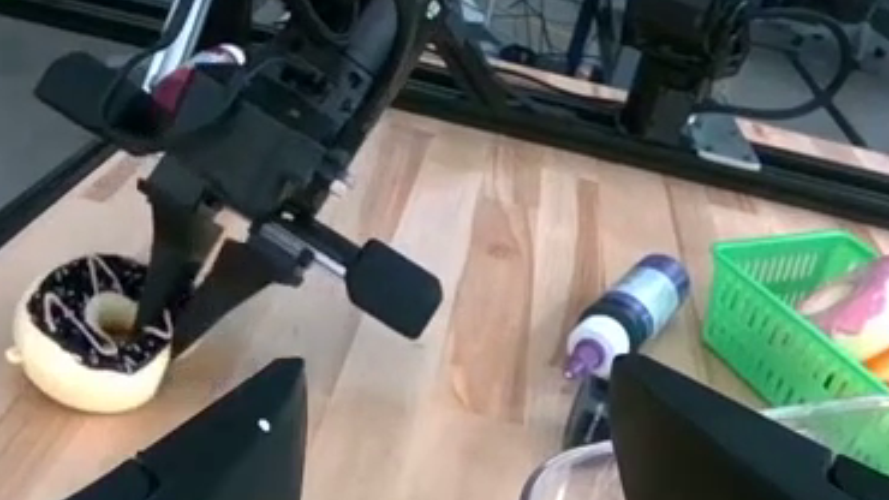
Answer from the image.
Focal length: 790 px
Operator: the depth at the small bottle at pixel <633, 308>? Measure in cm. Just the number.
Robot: 40.0
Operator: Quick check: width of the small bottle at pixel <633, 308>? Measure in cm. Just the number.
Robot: 3.1
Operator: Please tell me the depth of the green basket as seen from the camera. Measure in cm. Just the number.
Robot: 37.4
